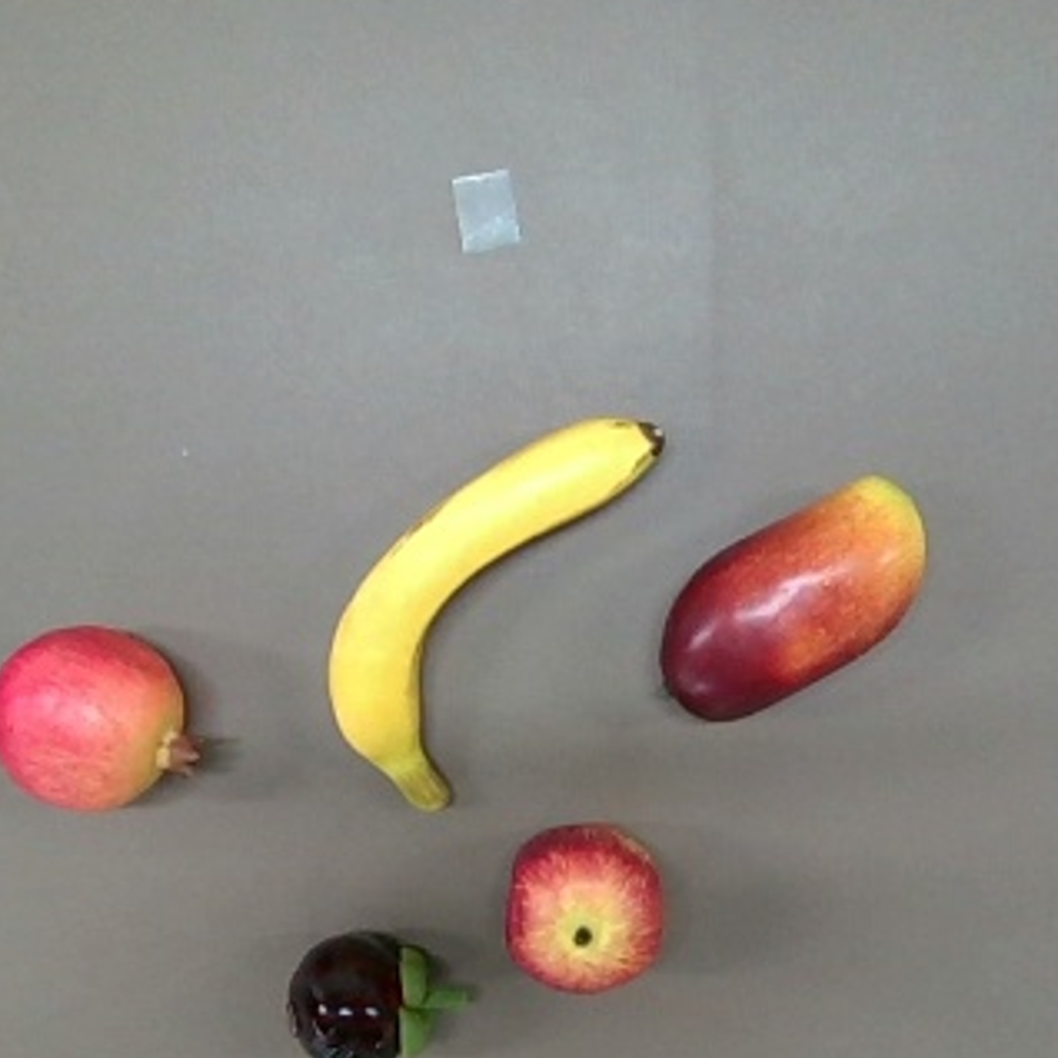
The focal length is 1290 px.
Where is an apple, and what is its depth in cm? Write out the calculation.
Position in the image: (583, 906)
Endpoints: (585, 826), (585, 993)
Size in pixels = 993 - 826 = 167 px
Physical size ≈ 7.0 cm
Depth = focal length × physical size / size in pixels = 1290 × 7.0 / 167 = 54.1 cm
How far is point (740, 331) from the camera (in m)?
0.53
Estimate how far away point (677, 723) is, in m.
0.57
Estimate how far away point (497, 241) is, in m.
0.53
